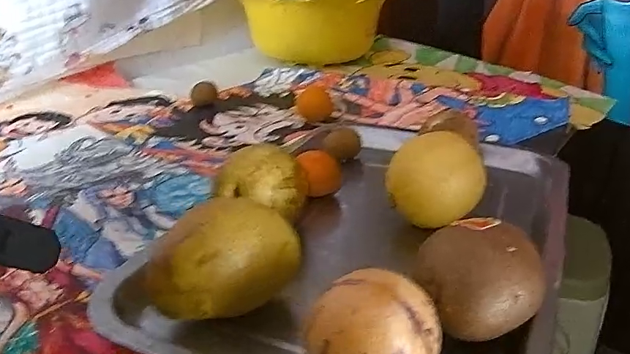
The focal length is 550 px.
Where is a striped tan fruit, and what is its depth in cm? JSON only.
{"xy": [374, 328], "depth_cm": 18.4}
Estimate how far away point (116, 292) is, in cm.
25.4
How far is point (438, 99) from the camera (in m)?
0.50
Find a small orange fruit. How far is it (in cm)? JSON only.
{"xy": [329, 176], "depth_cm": 35.2}
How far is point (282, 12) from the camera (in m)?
0.64
